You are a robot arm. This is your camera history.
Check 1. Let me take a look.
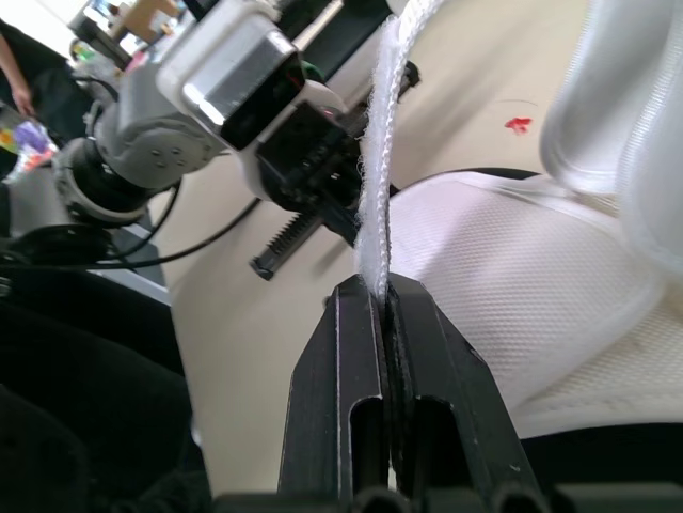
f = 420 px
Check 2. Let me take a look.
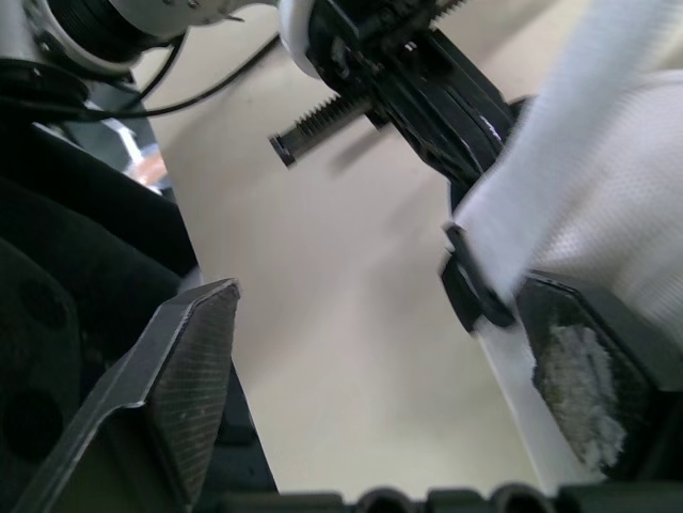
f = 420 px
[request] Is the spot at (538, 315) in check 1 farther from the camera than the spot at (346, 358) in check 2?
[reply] Nope.
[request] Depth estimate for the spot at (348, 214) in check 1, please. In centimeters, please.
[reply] 18.7cm.
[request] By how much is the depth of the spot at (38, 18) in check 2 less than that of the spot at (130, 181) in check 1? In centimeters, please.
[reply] 5.2cm.
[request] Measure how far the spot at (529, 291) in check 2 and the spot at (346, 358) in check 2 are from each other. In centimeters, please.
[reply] 13.1cm.
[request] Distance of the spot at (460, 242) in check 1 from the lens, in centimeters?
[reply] 14.0cm.
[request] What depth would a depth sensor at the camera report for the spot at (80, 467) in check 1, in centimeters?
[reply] 25.5cm.
